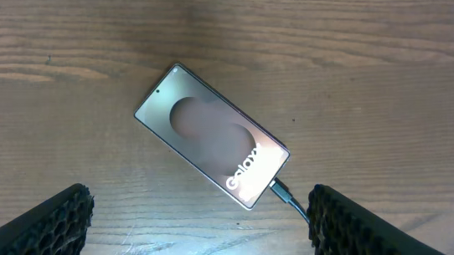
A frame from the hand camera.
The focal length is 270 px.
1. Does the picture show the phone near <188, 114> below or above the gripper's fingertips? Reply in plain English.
The phone near <188, 114> appears above the gripper's fingertips in the picture.
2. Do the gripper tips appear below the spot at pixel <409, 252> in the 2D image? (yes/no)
No.
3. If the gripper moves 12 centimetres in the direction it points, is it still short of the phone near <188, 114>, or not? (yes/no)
yes
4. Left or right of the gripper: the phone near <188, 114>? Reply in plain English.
The lateral correction needed for the phone near <188, 114> is to the left.
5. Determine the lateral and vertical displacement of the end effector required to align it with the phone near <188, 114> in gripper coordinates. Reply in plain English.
To center the phone near <188, 114> on the tool axis, the gripper moves 1.5 centimetres left and 6.7 centimetres down.
